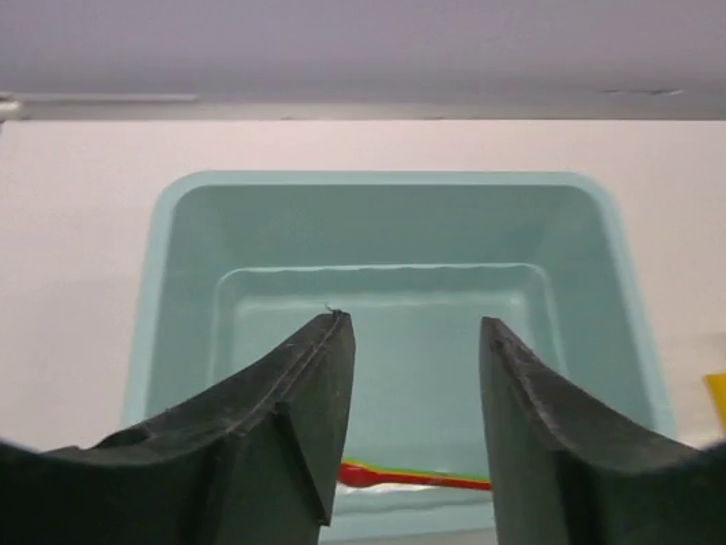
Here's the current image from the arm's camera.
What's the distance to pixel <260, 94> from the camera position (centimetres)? Approximately 61 cm.
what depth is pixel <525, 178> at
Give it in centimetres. Approximately 38 cm.
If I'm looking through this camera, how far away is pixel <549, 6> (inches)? Approximately 21 in.
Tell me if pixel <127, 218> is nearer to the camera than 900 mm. Yes.
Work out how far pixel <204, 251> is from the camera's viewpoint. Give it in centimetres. Approximately 42 cm.
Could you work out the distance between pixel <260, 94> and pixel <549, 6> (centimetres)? Approximately 29 cm.
